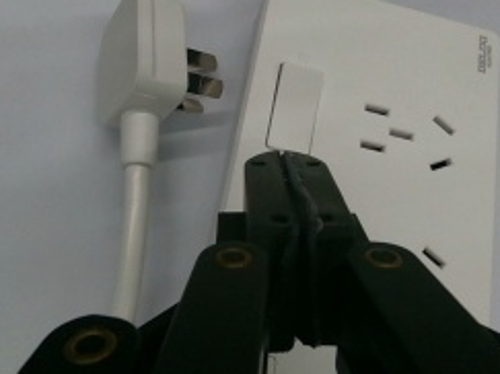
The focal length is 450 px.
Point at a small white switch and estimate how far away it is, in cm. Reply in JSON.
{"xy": [301, 79], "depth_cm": 14.3}
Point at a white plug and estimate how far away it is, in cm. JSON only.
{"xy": [149, 60], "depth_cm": 12.5}
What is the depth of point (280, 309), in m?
0.08
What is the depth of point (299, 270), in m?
0.08
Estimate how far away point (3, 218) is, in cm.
14.3
